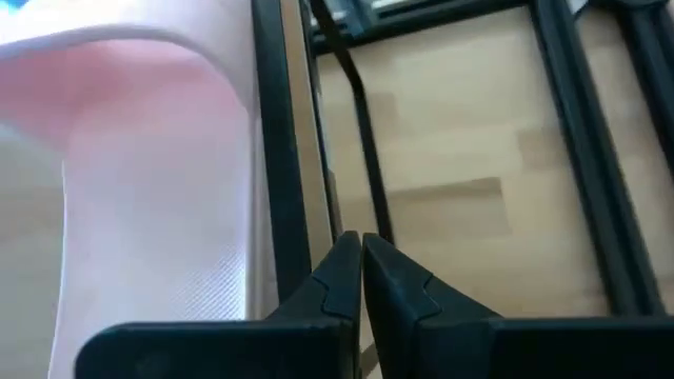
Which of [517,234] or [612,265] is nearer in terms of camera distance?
[612,265]

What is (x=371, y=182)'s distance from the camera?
28.4cm

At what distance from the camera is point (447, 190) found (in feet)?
0.872

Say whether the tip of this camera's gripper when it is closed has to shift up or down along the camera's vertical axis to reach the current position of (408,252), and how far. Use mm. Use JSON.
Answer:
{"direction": "down", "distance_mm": 30}

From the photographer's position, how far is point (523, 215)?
247mm

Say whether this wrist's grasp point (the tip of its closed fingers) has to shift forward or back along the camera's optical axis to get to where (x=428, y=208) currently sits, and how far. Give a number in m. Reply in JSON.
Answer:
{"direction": "forward", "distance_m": 0.157}

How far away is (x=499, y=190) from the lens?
10.04 inches

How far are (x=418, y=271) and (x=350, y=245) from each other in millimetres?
21

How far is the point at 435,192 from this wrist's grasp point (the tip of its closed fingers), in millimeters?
173

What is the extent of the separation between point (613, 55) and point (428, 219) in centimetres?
18.0

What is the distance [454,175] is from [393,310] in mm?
213

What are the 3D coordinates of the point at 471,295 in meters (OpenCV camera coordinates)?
(0.097, 0.076, 0.244)

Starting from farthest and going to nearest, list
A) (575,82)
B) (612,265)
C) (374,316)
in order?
(575,82)
(612,265)
(374,316)

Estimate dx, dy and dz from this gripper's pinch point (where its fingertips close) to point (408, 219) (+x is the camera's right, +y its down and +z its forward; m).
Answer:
(0.046, 0.005, 0.160)

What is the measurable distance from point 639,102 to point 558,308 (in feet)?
0.511

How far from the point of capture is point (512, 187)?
25.3 cm

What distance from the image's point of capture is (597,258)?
0.733ft

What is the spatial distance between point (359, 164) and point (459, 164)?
0.264 ft

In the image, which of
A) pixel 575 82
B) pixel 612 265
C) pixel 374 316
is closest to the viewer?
pixel 374 316

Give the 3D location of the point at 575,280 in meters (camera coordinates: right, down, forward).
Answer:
(0.162, 0.062, 0.228)

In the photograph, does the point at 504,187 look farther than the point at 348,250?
Yes

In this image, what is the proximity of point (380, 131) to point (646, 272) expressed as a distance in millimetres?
199

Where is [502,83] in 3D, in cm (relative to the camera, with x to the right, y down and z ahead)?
(13.4, -8.5, 27.2)

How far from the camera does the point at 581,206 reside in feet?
0.772

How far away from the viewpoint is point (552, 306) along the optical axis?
0.749 feet

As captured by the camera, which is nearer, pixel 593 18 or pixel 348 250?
pixel 348 250

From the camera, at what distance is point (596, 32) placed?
25.2cm
